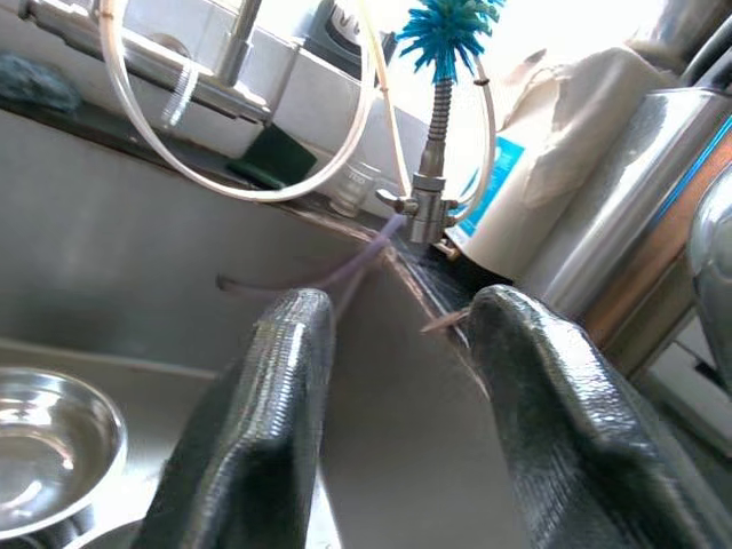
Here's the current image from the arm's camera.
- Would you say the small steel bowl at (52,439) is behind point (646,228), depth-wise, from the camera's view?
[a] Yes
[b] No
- a
